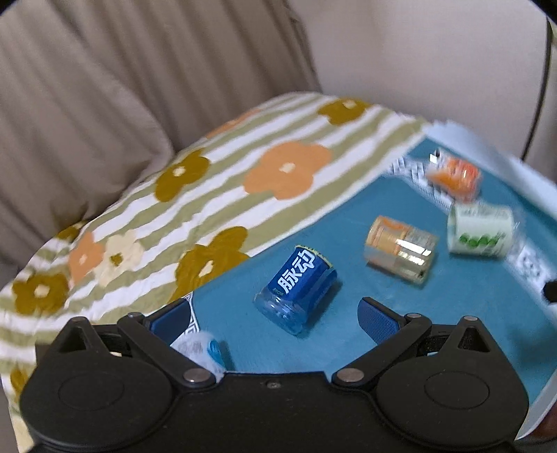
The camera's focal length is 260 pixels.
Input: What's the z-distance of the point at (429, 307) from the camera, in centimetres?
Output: Roughly 25.9 cm from the viewpoint.
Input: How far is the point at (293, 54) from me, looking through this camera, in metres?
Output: I'd say 1.171 m.
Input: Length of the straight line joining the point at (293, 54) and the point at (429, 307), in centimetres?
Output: Close to 144.6 cm.
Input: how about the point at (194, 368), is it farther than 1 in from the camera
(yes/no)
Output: Yes
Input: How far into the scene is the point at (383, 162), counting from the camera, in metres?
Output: Close to 0.658 m.
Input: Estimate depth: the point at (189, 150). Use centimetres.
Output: Looks like 110.6 cm.
